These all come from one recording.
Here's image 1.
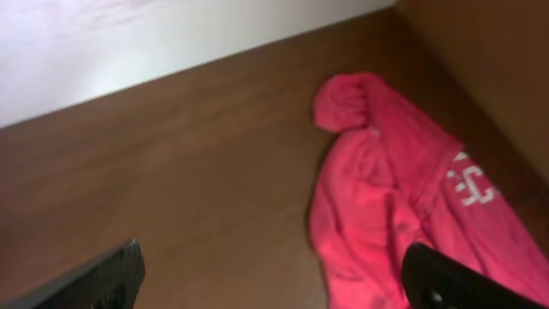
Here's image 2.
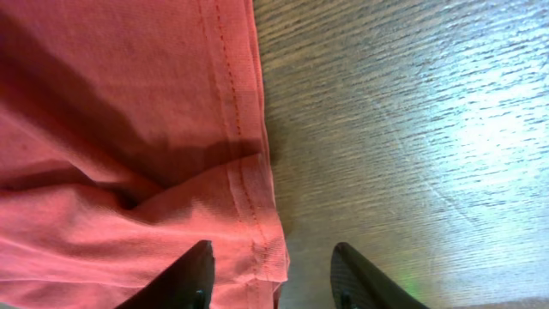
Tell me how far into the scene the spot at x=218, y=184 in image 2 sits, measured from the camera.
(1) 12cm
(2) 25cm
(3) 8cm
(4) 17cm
1

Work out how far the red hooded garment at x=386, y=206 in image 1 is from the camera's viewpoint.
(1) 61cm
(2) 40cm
2

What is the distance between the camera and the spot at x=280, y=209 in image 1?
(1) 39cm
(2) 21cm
1

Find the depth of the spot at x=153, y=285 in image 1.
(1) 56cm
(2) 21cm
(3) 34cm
3

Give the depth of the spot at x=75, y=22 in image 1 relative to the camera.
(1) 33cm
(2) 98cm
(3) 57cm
1

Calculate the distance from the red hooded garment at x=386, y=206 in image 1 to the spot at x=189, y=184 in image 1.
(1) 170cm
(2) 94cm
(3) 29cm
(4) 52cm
3

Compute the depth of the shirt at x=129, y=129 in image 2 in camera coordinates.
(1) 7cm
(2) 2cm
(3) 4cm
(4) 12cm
4

